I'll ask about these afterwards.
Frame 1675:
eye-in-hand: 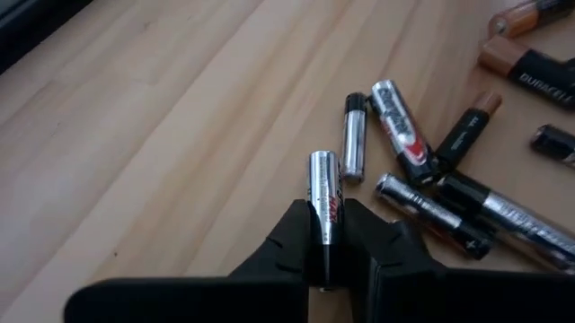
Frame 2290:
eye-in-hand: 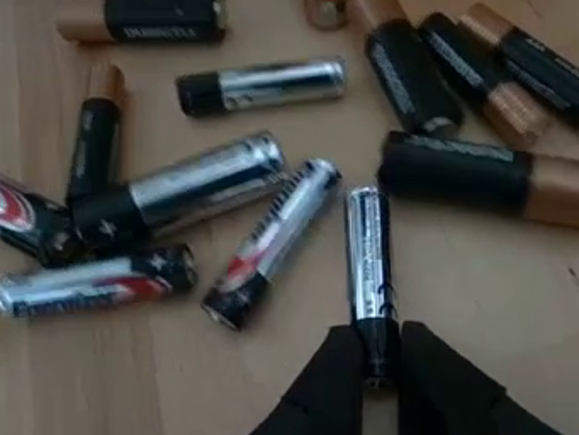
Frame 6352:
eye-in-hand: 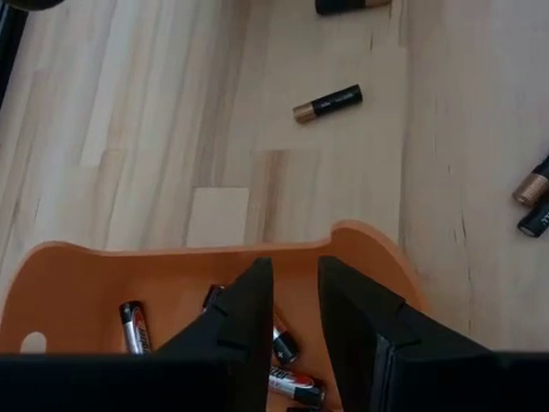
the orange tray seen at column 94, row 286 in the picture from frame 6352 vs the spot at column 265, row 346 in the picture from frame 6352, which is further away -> the orange tray seen at column 94, row 286 in the picture from frame 6352
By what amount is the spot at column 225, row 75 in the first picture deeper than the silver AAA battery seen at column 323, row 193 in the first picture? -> about 60 mm
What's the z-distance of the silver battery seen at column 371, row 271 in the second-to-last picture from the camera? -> about 112 mm
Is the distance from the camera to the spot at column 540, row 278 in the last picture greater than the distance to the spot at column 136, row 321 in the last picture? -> no
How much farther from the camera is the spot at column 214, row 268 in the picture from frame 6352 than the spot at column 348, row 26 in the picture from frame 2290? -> 53 mm
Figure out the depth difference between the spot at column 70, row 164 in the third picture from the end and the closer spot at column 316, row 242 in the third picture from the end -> about 52 mm
